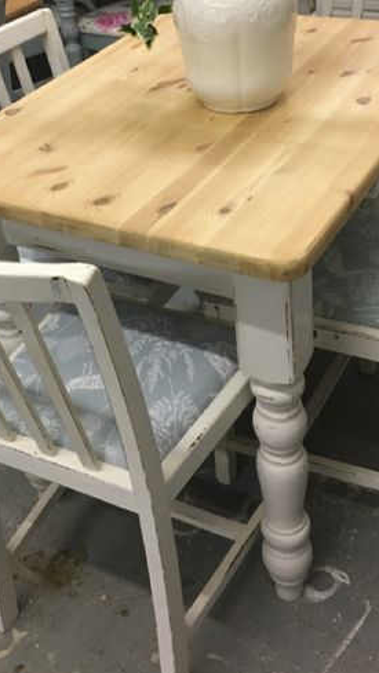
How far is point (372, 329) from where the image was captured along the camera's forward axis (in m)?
1.37

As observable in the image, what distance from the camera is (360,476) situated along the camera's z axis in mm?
1520

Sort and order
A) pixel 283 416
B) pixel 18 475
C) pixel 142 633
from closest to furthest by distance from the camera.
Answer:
pixel 283 416 → pixel 142 633 → pixel 18 475

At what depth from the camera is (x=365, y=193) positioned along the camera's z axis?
1185 millimetres

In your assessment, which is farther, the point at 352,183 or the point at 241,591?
the point at 241,591

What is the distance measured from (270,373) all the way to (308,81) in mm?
545

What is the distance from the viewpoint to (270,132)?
1.30 m

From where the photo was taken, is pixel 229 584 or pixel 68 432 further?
pixel 229 584

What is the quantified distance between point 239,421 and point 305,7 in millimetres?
1943

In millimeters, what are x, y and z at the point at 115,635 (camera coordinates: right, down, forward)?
(-122, 485, 1494)

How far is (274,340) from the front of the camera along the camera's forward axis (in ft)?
3.80

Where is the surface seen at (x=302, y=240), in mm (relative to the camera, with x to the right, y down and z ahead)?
(138, -118, 1063)

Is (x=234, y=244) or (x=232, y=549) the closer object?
(x=234, y=244)

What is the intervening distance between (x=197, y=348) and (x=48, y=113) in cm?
48

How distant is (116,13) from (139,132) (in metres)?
1.57

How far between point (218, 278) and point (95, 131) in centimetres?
36

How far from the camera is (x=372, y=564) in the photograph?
1.55 metres

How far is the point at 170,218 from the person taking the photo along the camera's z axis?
3.69ft

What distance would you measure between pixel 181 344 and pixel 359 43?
678 mm

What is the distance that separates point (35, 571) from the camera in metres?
1.61

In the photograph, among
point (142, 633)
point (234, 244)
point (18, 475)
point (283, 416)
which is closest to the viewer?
point (234, 244)

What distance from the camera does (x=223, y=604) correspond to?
1.52 m

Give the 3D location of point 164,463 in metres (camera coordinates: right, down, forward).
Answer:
(-0.03, 0.17, 1.19)
